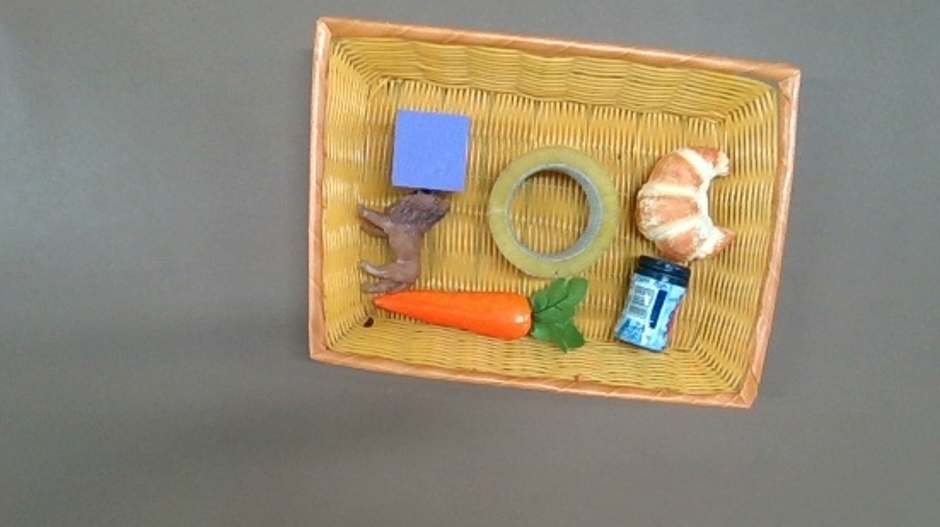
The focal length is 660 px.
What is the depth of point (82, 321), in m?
0.63
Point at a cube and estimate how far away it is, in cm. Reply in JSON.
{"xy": [429, 140], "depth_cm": 53.5}
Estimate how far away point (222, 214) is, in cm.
61.4
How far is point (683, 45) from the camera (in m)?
0.58
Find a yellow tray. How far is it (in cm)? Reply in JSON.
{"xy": [620, 103], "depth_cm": 57.9}
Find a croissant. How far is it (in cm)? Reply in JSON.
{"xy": [673, 200], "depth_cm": 56.1}
